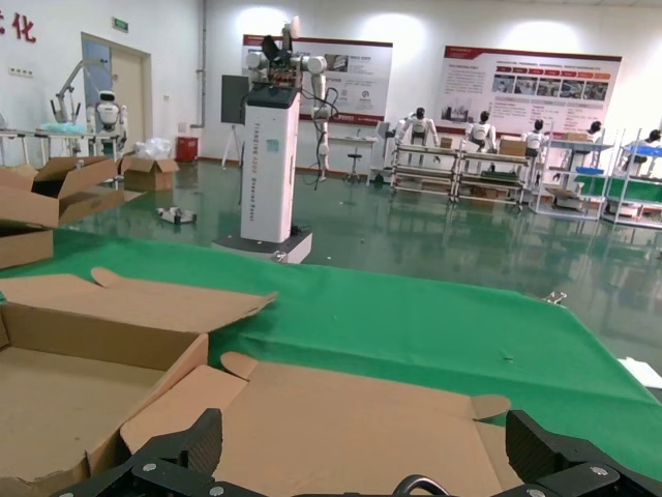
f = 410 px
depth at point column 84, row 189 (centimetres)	80.5
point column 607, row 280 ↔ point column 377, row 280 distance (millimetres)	3560
